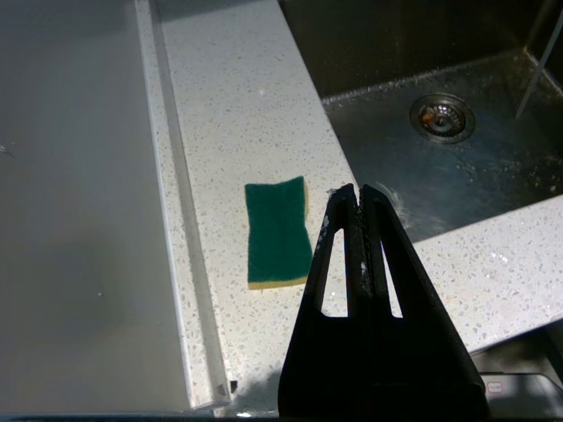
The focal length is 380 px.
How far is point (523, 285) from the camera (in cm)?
32.2
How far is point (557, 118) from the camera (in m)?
0.70
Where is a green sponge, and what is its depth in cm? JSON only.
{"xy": [279, 262], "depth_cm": 32.4}
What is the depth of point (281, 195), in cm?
35.9
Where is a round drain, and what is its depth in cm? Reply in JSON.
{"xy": [443, 121], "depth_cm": 70.1}
